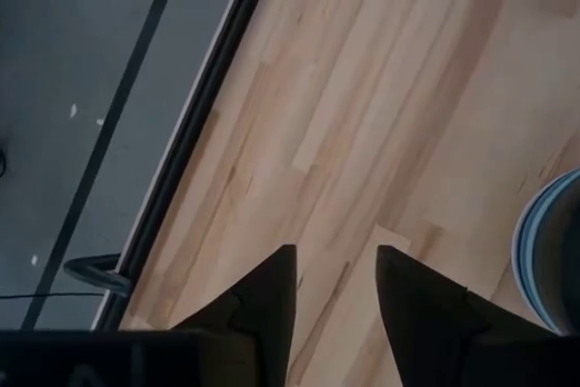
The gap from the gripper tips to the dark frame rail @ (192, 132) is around 40 centimetres.
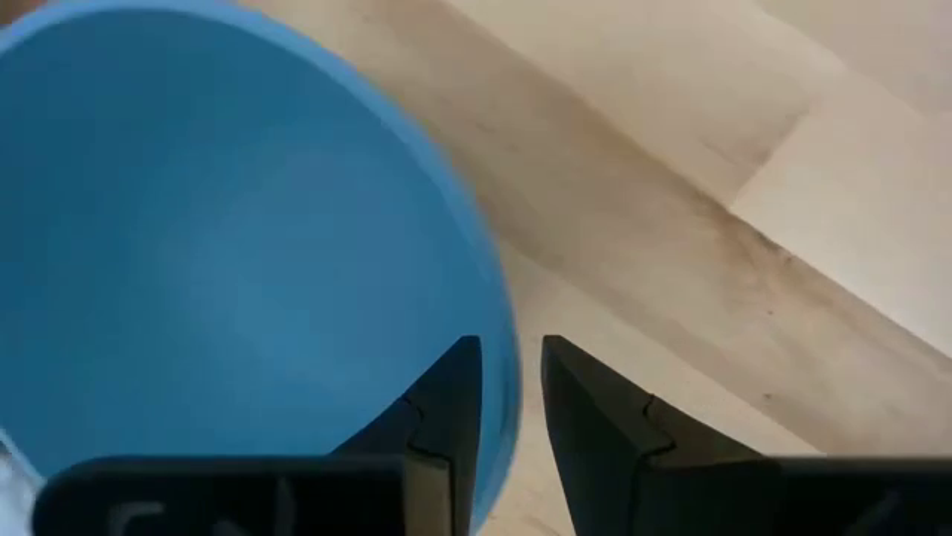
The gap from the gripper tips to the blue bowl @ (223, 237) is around 11 centimetres.
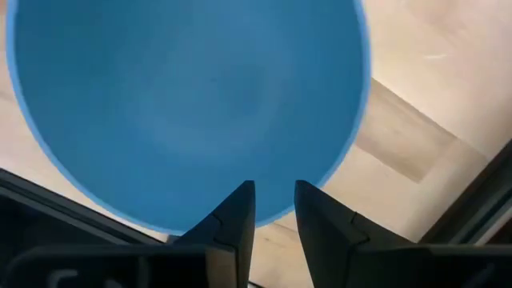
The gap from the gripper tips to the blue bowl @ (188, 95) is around 10 centimetres.
